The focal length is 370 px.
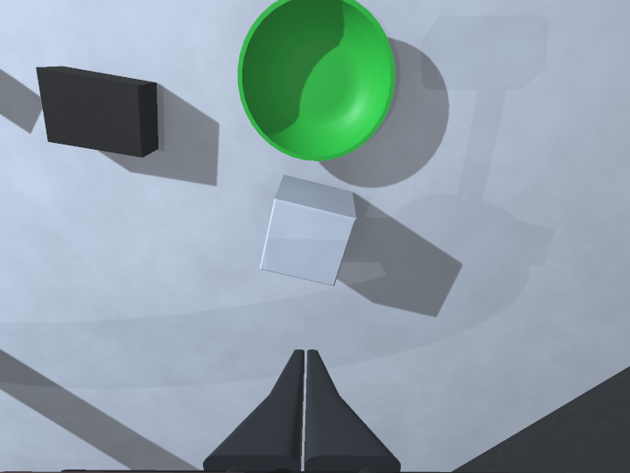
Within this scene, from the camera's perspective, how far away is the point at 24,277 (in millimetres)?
347

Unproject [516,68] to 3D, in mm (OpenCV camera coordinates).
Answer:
(139, -116, 254)

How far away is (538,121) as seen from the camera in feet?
0.882

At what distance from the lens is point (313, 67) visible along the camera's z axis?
0.255m

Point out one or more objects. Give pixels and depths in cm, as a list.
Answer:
- block (308, 230): 25.2 cm
- bowl (316, 77): 25.8 cm

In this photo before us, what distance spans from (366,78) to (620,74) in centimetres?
17.6

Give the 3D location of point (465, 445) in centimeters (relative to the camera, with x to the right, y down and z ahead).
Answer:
(17.6, 24.4, 43.0)

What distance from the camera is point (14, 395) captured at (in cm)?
42.1

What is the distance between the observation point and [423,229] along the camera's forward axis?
310 millimetres

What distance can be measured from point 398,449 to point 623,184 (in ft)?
1.181

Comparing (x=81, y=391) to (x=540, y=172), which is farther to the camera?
(x=81, y=391)

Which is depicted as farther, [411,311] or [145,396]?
[145,396]

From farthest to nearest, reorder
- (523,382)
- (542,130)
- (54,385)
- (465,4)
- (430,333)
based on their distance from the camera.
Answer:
(54,385) > (523,382) > (430,333) > (542,130) > (465,4)

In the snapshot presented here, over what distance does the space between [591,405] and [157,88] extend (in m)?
2.059

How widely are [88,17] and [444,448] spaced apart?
534 millimetres

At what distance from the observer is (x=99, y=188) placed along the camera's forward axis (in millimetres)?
305

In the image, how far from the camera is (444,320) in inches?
13.83

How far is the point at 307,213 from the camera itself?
0.246 meters
